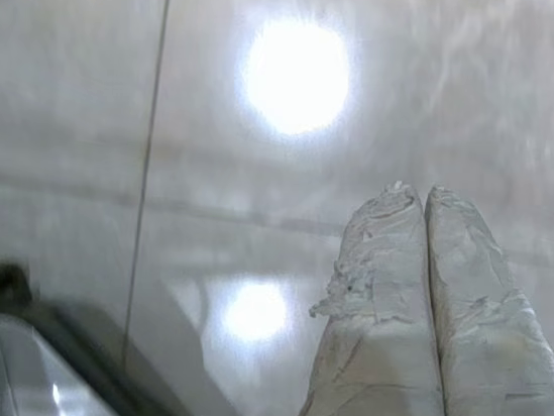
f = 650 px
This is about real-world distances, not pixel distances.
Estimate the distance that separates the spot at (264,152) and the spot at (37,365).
About 336 mm
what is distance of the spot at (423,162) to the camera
About 747 mm
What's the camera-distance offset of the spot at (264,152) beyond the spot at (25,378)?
About 216 mm
